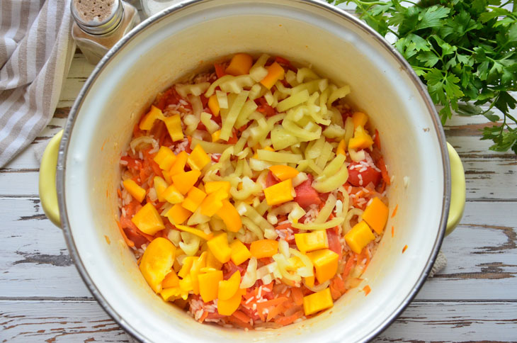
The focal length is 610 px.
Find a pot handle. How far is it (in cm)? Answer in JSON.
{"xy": [50, 180], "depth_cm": 42.4}
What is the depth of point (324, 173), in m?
0.475
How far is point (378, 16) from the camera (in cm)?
47.5
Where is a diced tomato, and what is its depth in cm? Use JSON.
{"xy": [364, 175], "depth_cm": 47.7}
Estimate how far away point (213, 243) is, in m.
0.459
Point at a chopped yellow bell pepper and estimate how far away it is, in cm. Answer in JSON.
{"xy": [157, 262], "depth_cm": 46.1}
